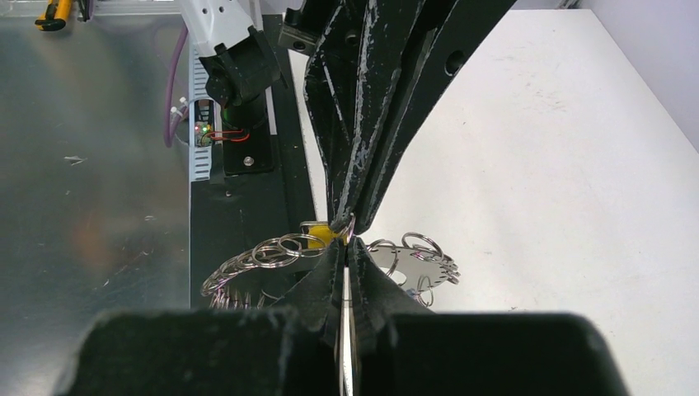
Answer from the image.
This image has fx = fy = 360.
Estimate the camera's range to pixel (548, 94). 655 millimetres
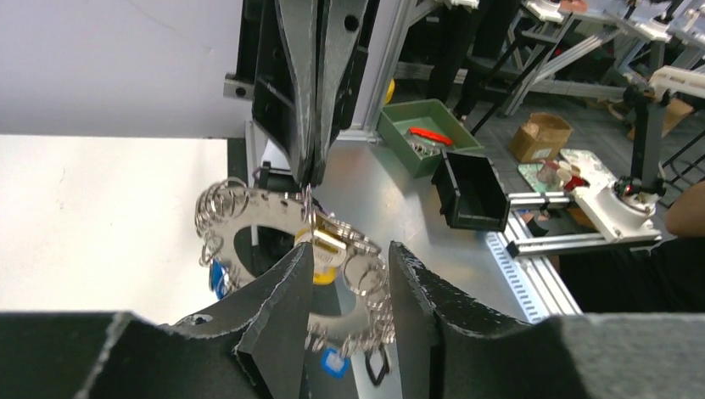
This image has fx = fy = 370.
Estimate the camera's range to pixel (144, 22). 645 millimetres
